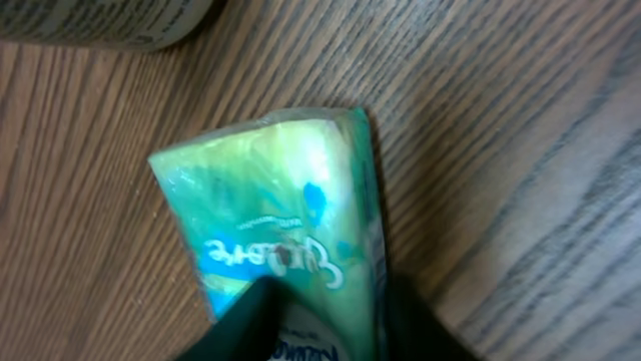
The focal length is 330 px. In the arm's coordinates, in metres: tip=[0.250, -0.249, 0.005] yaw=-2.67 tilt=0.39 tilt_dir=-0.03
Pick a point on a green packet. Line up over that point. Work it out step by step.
Green packet: pixel (267, 184)
Where the gripper would land: (318, 296)
Gap right in the picture: about -0.008 m
Gap up in the picture: about 0.038 m
Picture right, in the arm's axes = (cos(yaw), sin(yaw)) = (cos(-2.67), sin(-2.67)) = (-0.891, -0.454)
Picture up, in the arm's axes = (-sin(yaw), cos(yaw)) = (0.454, -0.891)
Move = gap right * picture right + gap up * picture up = -0.008 * (-0.891, -0.454) + 0.038 * (0.454, -0.891) = (0.024, -0.030) m
Target = tip + move = (0.250, -0.249) + (0.024, -0.030) = (0.274, -0.279) m
Length of the move = sqrt(0.024^2 + (-0.030)^2) = 0.038 m
Lined up before the move (within 0.02 m)? 0.038 >= 0.02, so no
